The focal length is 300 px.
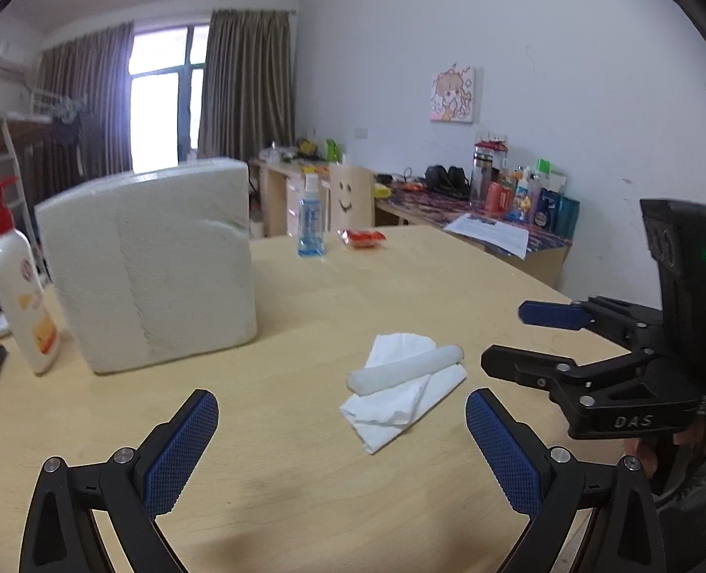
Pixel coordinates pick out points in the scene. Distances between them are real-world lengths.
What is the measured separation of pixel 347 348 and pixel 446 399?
103 mm

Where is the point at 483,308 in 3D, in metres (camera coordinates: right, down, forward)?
(0.170, 0.027, 0.364)

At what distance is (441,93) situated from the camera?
1268mm

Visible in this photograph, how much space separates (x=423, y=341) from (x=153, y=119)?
387.4 centimetres

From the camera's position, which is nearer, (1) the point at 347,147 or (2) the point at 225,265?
(2) the point at 225,265

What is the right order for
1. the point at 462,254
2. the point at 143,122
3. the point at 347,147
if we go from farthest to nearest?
the point at 143,122
the point at 347,147
the point at 462,254

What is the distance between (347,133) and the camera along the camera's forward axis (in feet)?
7.18

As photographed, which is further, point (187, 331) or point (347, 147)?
point (347, 147)

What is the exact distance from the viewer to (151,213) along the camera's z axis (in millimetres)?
174

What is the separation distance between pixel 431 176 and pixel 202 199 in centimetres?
119.1

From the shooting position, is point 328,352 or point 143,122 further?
point 143,122

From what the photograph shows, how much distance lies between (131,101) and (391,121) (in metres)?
3.08

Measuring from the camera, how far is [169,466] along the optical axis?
0.208ft

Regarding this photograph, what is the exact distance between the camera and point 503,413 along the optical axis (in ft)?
0.28

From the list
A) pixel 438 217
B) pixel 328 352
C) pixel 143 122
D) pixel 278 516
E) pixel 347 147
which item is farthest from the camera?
pixel 143 122

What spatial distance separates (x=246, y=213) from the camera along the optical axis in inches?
8.51

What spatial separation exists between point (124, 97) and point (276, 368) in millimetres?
3860

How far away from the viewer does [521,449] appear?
6.7 cm

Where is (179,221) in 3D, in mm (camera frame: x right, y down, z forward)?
(-125, -49, 189)

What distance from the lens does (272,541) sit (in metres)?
0.11

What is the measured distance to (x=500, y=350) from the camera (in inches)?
5.69

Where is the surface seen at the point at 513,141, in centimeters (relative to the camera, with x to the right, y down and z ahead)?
(66.6, -61.1, 101.4)

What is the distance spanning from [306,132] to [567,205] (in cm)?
280.2
